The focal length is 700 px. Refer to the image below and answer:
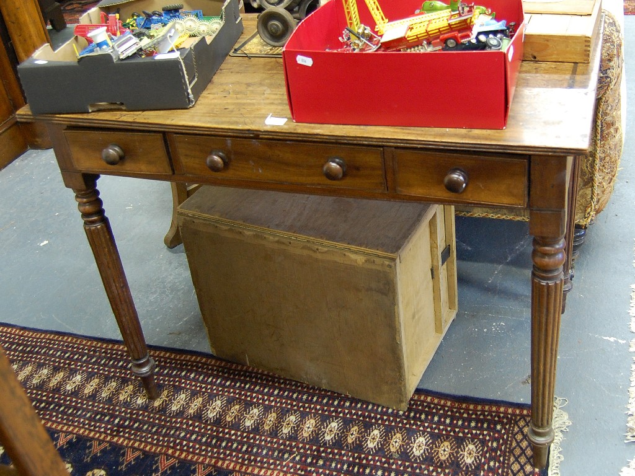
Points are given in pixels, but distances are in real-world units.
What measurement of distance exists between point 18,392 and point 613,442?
1.34m

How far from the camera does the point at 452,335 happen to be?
6.70 ft

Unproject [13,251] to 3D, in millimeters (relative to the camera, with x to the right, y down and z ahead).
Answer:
(-1154, 51, 2666)

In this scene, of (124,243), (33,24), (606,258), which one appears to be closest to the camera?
(606,258)

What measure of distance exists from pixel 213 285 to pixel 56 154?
546 mm

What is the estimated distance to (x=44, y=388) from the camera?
2047mm

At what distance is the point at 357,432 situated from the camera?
5.84 feet

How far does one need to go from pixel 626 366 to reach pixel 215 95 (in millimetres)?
1267

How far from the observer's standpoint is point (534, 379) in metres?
1.49

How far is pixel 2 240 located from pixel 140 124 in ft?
5.17

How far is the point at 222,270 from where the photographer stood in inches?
74.1

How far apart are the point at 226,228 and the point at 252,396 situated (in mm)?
479

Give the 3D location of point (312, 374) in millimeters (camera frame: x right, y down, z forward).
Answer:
(-14, 371, 1917)

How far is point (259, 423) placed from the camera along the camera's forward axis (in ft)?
6.03

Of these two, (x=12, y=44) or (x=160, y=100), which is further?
(x=12, y=44)

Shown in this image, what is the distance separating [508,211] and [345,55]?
1050 mm

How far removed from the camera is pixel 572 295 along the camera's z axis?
83.1 inches

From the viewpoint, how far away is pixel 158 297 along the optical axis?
7.69 ft

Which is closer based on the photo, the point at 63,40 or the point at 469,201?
the point at 469,201

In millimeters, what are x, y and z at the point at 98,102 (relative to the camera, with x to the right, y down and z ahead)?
(-463, -286, 1483)

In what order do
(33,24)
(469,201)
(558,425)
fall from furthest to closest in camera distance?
(33,24), (558,425), (469,201)

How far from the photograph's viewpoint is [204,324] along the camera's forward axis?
6.84 ft

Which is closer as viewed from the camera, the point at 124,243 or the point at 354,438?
the point at 354,438
